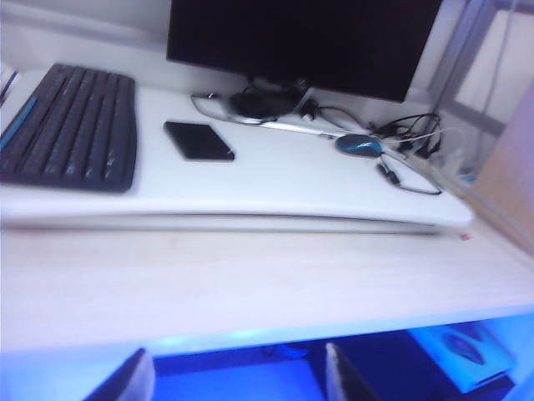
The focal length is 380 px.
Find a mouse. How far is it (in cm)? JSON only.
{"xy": [353, 144], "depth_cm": 74.6}
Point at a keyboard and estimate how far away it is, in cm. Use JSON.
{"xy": [71, 138], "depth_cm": 46.9}
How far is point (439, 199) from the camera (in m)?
0.669
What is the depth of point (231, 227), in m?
0.515
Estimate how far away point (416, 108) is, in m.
1.052
